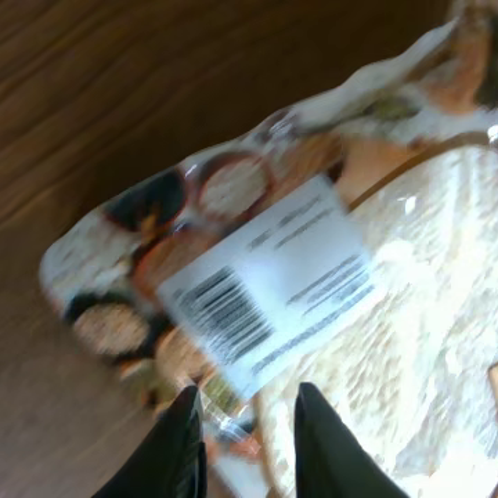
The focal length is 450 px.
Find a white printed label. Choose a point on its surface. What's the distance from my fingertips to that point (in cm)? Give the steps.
Where the fingertips would meet: at (248, 408), depth: about 9.5 cm
White printed label: at (277, 288), depth: about 11.4 cm
Forward = object depth - fingertip depth = 11.4 - 9.5 = 1.9 cm
Right of the fingertips: about 0.7 cm
Down from the fingertips: about -2.4 cm
Straight-line distance = sqrt(forward^2 + right^2 + down^2) = sqrt(1.9^2 + 0.7^2 + (-2.4)^2) = 3.1 cm
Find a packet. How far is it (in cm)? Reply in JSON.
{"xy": [342, 256], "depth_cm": 11.8}
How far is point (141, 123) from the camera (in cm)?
11.7
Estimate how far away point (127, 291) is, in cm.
10.9
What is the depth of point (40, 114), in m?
0.109
